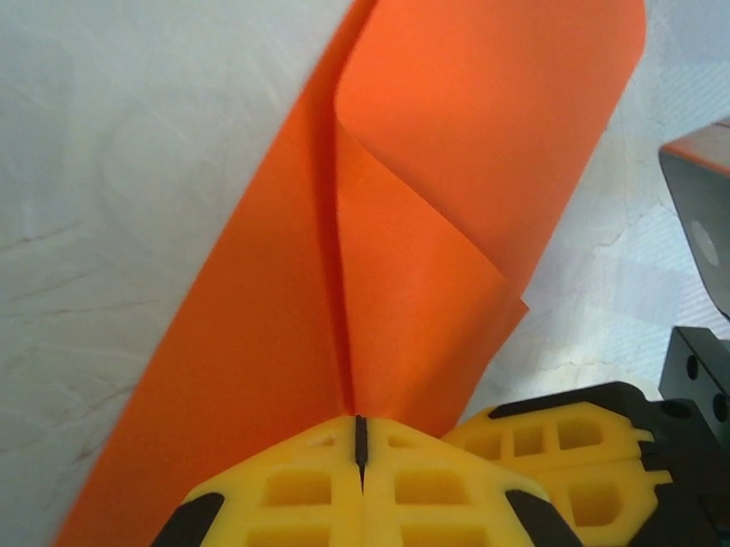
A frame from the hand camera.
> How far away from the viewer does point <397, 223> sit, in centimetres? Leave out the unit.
10
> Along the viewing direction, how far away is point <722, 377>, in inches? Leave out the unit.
4
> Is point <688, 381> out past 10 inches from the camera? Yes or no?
no
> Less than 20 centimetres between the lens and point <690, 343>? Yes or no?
yes
